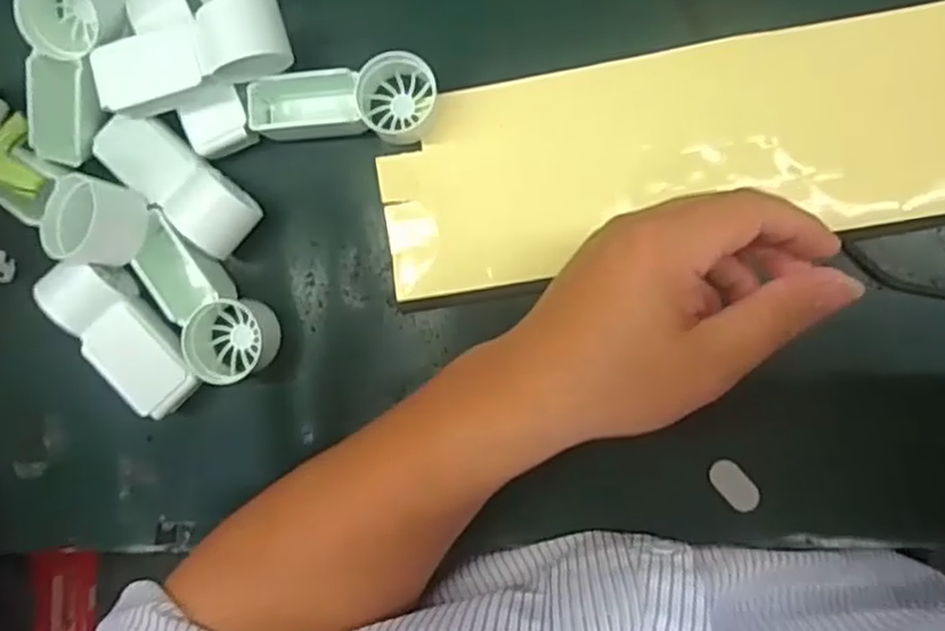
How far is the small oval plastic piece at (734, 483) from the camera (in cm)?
35.7
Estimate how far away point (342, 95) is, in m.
0.358
